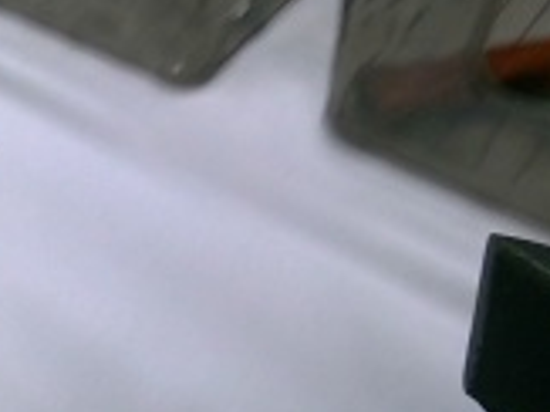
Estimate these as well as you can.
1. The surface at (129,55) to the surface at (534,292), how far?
About 0.152 m
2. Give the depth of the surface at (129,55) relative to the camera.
About 0.215 m
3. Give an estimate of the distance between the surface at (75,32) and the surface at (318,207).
About 0.096 m
